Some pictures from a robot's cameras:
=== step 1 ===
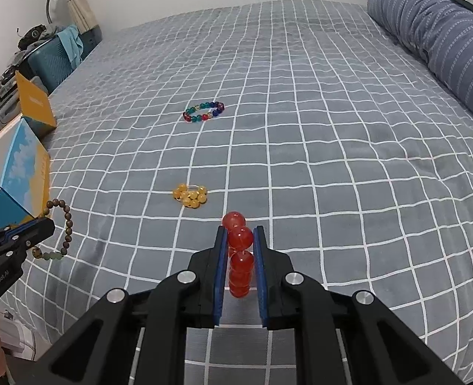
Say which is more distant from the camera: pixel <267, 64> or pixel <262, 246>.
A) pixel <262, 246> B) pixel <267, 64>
B)
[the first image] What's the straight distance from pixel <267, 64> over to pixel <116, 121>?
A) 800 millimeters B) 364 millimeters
B)
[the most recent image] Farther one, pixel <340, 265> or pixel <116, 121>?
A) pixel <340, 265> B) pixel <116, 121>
B)
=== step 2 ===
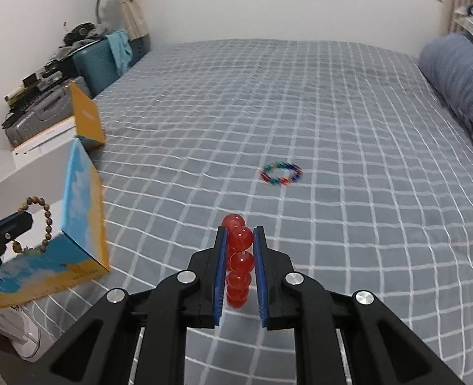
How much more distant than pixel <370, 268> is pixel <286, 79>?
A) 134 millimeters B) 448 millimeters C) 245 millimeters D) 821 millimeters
B)
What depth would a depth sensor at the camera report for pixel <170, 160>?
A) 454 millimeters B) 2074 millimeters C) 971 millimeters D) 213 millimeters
A)
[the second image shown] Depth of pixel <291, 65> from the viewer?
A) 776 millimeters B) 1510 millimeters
A)
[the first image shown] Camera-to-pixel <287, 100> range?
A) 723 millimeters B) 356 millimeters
B)
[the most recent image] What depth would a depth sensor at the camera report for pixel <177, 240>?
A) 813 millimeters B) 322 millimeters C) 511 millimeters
B)
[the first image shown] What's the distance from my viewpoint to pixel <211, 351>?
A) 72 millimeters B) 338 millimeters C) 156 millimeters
C)
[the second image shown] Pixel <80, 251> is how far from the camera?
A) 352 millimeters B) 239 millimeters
B)
